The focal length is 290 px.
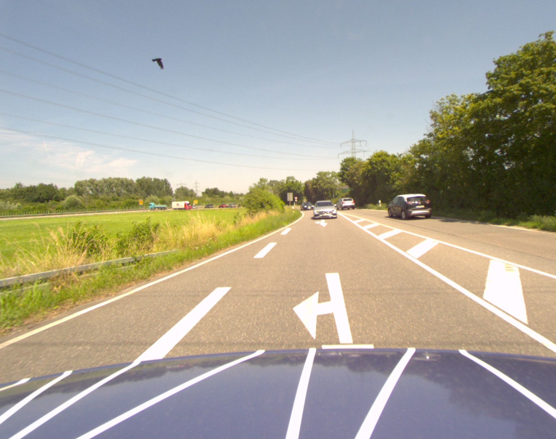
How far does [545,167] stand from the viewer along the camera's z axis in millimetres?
11613

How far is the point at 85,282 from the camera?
590 cm

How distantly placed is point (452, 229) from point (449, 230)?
0.46 meters

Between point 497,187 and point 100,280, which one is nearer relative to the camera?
point 100,280

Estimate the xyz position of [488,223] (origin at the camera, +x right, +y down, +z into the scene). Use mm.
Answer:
(10219, 185, 12970)

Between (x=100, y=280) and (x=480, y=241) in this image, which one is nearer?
(x=100, y=280)

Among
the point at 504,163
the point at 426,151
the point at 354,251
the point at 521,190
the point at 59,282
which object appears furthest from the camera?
the point at 426,151

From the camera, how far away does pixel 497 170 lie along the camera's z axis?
593 inches

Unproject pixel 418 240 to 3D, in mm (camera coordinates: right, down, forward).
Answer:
(5361, 784, 10547)

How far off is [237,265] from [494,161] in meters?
16.1

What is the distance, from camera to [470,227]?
1297cm

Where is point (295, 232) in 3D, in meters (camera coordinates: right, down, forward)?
(1.06, 0.66, 15.31)

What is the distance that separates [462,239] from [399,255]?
388 centimetres

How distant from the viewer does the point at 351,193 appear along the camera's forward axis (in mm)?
52105

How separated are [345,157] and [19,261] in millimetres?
43278

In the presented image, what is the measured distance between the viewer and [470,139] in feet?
53.4

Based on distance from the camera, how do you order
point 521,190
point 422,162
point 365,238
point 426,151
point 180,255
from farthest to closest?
point 422,162 > point 426,151 > point 521,190 > point 365,238 > point 180,255

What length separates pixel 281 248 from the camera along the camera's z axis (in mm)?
10464

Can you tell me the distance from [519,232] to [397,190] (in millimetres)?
21466

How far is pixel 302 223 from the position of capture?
19748 mm

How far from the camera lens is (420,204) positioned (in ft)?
52.1

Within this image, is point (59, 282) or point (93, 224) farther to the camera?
point (93, 224)

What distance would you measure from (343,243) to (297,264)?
149 inches
